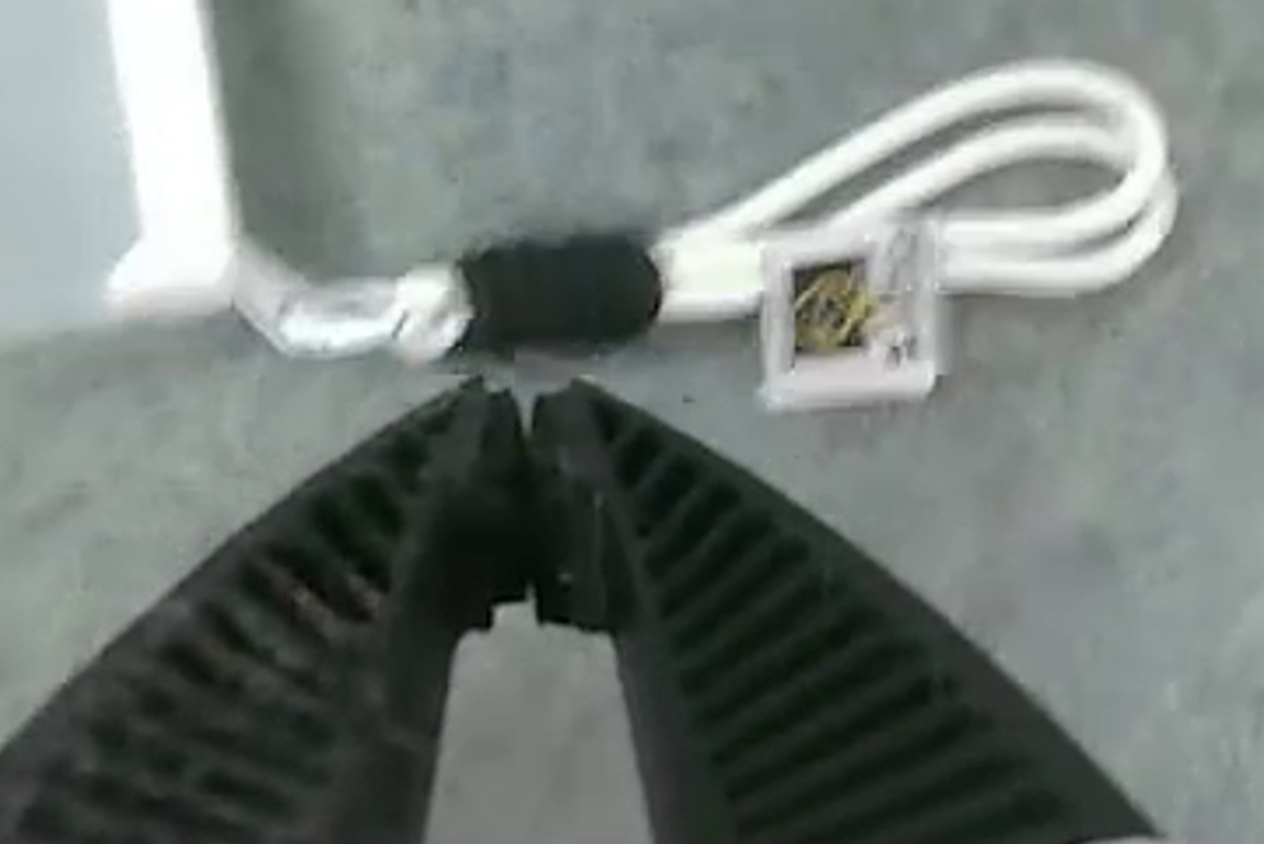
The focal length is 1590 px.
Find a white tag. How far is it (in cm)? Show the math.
Pixel: (849, 295)
Edge pixels: (763, 320), (941, 309)
Apparent size = sqrt((941 - 763)^2 + (320 - 309)^2) = 178 px
Physical size: about 3.0 cm
Depth = focal length * physical size / apparent size = 1590 * 3.0 / 178 = 26.8 cm
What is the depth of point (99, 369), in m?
0.23
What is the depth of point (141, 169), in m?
0.23
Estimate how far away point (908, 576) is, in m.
0.25
